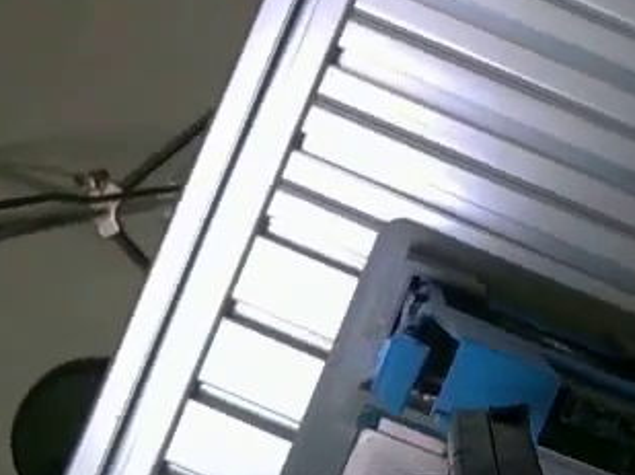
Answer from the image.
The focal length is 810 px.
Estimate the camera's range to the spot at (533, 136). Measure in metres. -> 0.339 metres
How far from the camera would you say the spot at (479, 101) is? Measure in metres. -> 0.341 metres
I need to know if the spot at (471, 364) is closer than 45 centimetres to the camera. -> yes
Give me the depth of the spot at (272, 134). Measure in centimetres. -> 35.6 centimetres
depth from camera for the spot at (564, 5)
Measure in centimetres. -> 33.2 centimetres
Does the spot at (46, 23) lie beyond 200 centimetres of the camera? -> no
